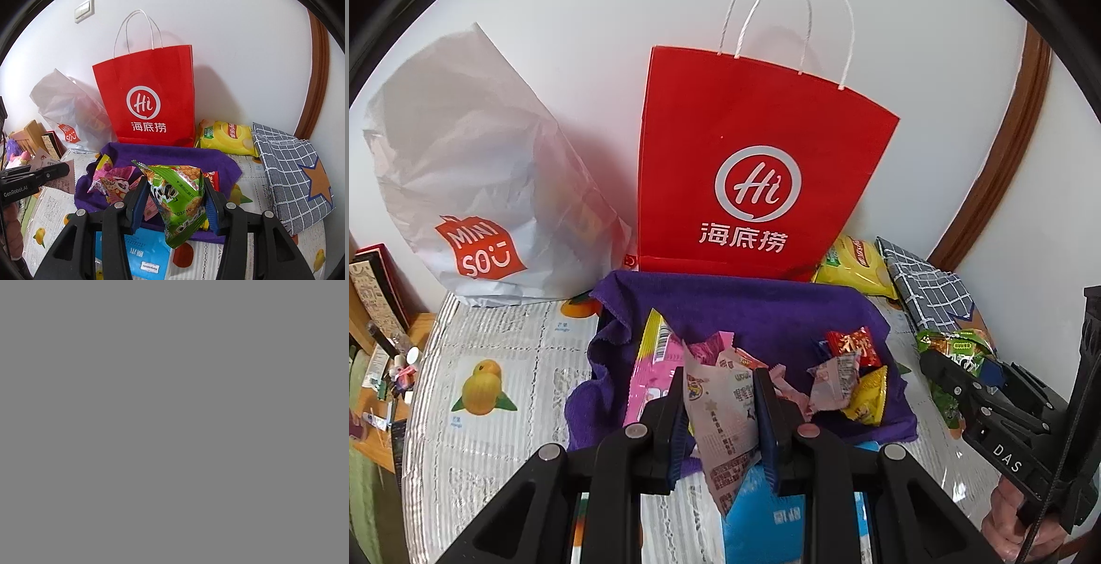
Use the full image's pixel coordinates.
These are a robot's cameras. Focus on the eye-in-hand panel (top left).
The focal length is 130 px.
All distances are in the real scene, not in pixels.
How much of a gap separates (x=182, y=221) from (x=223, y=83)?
37.5cm

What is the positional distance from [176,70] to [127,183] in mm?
230

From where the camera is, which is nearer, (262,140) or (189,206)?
(189,206)

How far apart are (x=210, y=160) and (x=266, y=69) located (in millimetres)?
329

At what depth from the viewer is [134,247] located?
147 mm

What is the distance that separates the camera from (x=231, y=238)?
48 millimetres

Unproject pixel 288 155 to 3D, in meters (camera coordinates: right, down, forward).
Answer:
(0.340, 0.028, 0.295)

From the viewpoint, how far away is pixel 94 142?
35.8cm

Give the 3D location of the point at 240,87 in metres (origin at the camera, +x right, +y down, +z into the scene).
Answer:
(0.195, -0.179, 0.337)

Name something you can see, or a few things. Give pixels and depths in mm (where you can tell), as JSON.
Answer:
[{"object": "checked cloth bag", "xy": [291, 172]}, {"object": "green snack packet", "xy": [178, 200], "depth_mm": 83}, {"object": "blue tissue box", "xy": [146, 253], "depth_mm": 140}, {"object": "yellow chip bag", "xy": [226, 137], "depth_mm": 341}, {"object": "red paper bag", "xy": [149, 96], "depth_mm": 265}]

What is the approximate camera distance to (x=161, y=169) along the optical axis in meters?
0.097

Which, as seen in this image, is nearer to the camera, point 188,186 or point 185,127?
point 188,186

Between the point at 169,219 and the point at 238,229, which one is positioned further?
the point at 169,219

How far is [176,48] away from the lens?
0.600ft

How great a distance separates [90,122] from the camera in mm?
325

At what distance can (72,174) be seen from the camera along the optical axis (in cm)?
14.3

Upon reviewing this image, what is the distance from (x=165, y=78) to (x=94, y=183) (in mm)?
264

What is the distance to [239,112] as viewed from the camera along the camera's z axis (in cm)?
38.9
